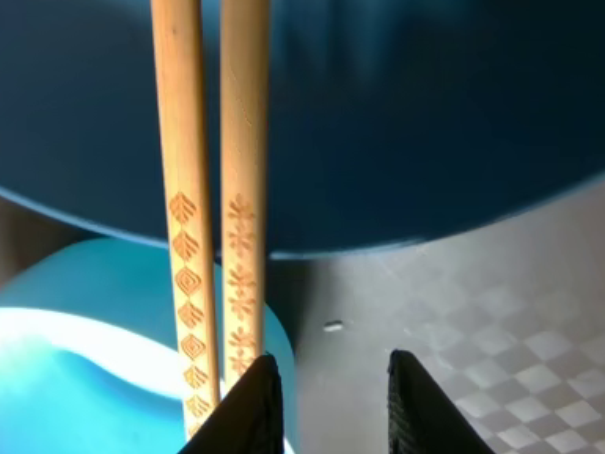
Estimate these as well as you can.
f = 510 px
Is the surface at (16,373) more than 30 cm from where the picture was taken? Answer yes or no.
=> No
